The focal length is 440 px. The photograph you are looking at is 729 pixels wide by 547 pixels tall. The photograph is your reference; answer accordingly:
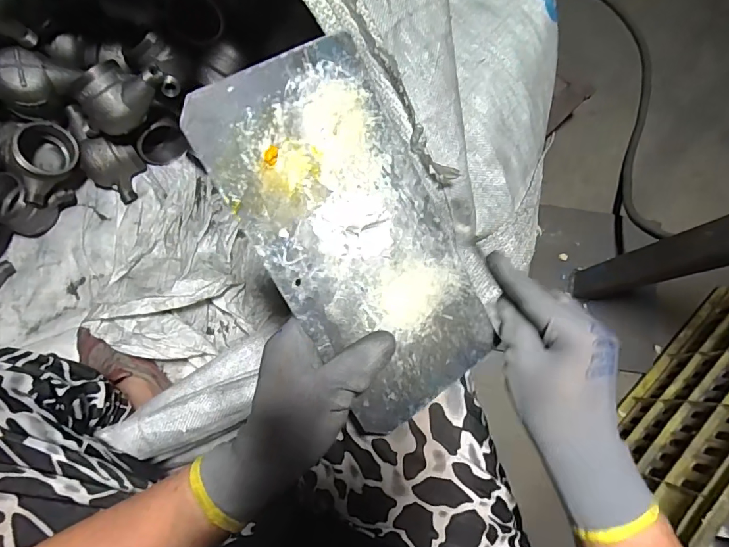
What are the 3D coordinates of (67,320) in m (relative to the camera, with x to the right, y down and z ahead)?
(-0.501, 0.079, 0.737)

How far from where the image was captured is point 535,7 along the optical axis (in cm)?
53.5

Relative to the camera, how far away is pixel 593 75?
913 mm

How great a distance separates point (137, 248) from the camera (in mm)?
682

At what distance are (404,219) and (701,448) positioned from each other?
1.883 ft

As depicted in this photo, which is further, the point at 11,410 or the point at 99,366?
the point at 99,366

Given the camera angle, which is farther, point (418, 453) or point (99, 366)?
point (99, 366)

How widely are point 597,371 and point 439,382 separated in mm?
99

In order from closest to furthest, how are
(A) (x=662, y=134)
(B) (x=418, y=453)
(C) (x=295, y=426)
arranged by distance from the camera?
(C) (x=295, y=426)
(B) (x=418, y=453)
(A) (x=662, y=134)

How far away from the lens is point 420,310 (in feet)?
0.965

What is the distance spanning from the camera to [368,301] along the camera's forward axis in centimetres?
27.9

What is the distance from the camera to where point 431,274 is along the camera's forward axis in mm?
296

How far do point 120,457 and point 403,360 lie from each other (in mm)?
293

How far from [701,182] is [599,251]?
0.265 m

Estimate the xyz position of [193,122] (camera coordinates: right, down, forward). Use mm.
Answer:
(-92, -81, 235)

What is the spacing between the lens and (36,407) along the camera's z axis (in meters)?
0.353

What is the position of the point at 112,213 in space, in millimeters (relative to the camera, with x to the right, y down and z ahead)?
(-439, -105, 760)

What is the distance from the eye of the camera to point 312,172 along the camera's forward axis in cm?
26.2

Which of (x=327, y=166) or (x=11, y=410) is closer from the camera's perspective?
(x=327, y=166)

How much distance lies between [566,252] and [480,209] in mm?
412

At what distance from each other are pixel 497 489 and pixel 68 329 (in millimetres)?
716

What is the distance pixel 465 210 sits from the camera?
1.578 ft

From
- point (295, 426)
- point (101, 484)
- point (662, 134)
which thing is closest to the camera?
point (295, 426)
